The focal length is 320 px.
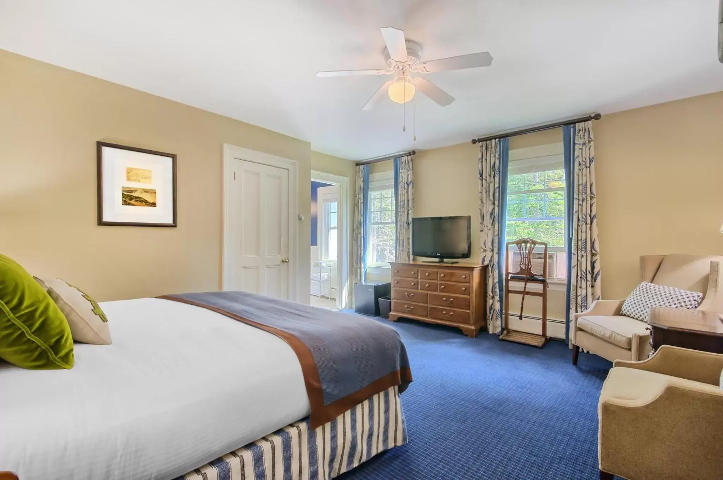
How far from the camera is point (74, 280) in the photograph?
8.63ft

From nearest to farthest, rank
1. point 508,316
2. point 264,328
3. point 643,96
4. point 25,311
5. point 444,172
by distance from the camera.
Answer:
point 25,311, point 264,328, point 643,96, point 508,316, point 444,172

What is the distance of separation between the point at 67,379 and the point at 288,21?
2123 millimetres

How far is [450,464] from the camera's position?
1757mm

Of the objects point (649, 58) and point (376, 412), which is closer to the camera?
point (376, 412)

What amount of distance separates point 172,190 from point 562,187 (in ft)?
14.1

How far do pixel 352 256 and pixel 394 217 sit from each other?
3.33 ft

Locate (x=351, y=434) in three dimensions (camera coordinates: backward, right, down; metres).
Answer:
(-1.58, -0.05, 0.95)

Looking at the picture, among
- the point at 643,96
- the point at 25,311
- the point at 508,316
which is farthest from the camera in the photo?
the point at 508,316

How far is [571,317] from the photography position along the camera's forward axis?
3.63 m

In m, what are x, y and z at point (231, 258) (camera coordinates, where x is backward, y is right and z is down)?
(-3.67, -1.47, 0.21)

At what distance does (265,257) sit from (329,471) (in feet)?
9.42

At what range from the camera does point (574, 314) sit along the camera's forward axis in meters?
3.08

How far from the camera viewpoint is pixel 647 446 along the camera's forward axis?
1318mm

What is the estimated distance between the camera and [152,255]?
3.07 m

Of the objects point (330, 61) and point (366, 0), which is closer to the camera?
point (366, 0)

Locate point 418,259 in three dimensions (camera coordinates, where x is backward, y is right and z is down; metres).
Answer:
(-5.02, 0.88, 0.31)

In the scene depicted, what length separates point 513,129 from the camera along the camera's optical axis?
13.2ft

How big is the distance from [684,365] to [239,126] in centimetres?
420

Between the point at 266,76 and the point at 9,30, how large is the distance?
5.32 ft

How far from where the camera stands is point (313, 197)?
275 inches

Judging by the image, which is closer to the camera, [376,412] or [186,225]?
[376,412]

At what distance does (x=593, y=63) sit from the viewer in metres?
2.50
